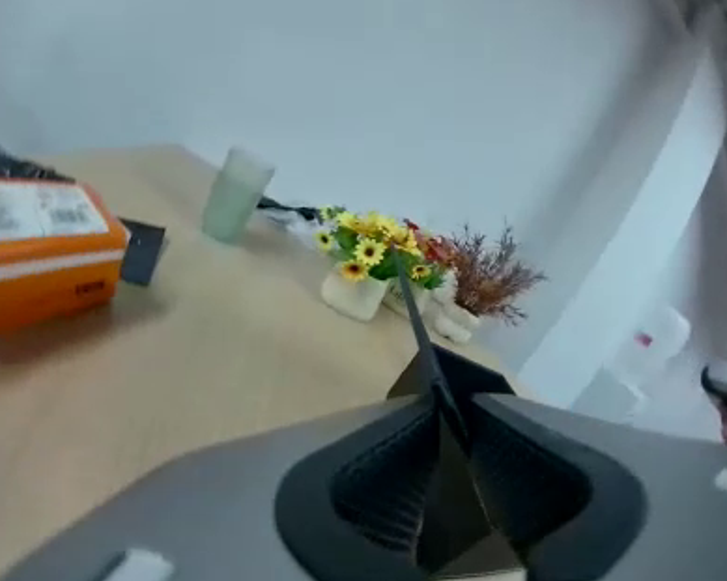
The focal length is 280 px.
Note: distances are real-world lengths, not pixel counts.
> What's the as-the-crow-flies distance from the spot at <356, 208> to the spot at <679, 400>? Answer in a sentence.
My estimate is 3739 millimetres.
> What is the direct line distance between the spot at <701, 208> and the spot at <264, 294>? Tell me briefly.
About 2835 millimetres.
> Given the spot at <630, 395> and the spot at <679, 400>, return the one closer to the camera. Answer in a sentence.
The closer one is the spot at <630, 395>.
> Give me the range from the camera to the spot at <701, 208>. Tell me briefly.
Depth: 1094 millimetres.
